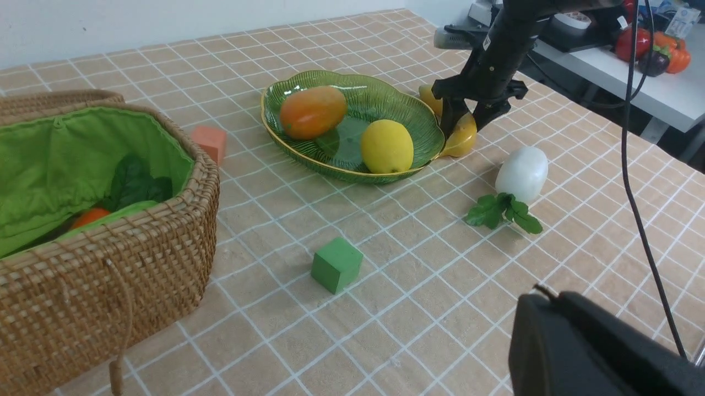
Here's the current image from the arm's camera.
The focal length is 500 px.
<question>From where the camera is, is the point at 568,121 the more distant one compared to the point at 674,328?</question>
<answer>Yes</answer>
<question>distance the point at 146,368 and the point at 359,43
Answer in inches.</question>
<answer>26.9 in</answer>
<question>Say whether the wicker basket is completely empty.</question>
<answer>No, it holds items</answer>
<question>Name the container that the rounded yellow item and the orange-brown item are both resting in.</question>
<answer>The oval green dish</answer>
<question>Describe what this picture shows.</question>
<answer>A black robotic gripper reaches for a yellow-orange item beside an oval green dish on a tiled surface, with a wicker basket, small blocks and a white vegetable with green leaves nearby.</answer>
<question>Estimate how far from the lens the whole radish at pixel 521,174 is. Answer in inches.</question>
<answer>23.3 in</answer>
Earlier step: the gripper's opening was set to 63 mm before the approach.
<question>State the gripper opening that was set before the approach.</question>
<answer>The gripper opening was set to 63 mm.</answer>
